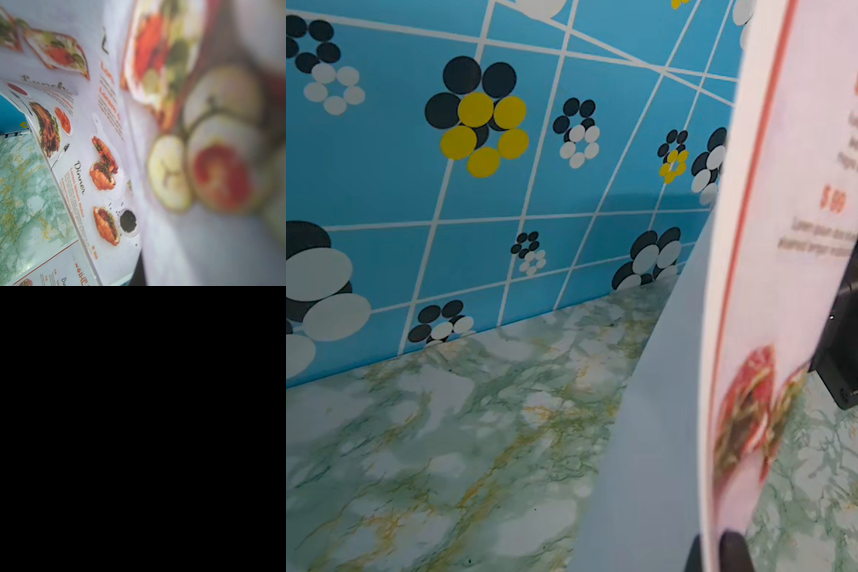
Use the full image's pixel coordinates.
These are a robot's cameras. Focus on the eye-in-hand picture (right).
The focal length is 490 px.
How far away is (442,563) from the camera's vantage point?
48.1 cm

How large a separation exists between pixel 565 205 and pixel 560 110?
4.86 inches

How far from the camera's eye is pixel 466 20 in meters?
0.439

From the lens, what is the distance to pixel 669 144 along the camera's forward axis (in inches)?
26.17

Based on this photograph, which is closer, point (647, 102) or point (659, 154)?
point (647, 102)

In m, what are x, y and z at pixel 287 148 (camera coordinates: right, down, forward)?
(-0.202, -0.097, 0.440)

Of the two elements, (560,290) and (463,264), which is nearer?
(463,264)

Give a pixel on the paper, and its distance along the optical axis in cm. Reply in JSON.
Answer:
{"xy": [820, 95], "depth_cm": 7.3}

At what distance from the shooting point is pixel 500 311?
2.273 ft

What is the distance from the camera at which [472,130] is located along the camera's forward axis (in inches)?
19.94

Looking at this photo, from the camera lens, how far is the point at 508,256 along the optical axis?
0.638 meters

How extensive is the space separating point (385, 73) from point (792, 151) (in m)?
0.425

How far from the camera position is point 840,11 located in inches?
2.67

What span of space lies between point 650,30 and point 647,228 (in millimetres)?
295

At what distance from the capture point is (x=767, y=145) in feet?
0.223

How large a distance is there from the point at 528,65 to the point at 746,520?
1.530 ft

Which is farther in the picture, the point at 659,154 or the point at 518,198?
the point at 659,154

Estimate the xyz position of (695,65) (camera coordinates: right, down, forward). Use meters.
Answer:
(0.156, -0.260, 0.599)
